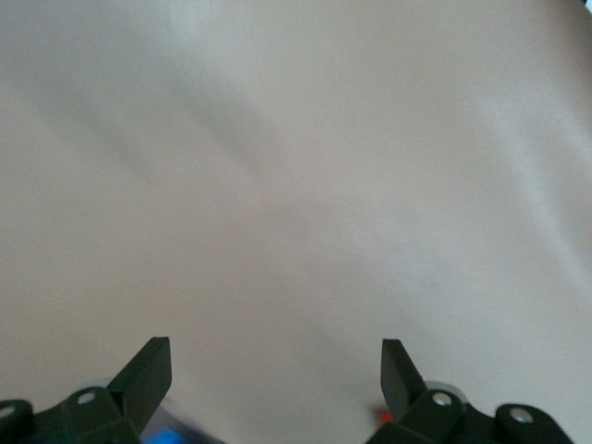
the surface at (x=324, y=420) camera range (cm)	36.2
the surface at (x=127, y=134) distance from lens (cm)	30.0
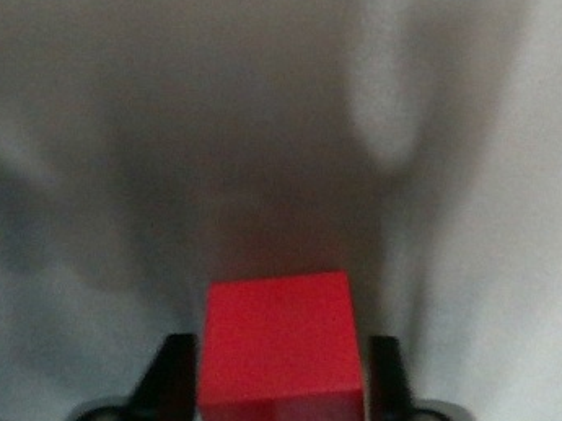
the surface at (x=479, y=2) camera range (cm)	11.7
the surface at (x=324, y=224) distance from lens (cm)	14.8
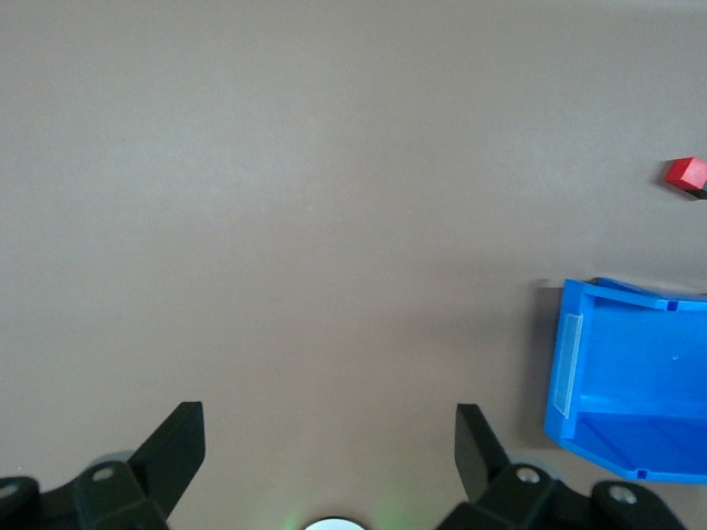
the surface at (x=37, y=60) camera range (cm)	62.0
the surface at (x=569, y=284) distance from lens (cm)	63.6
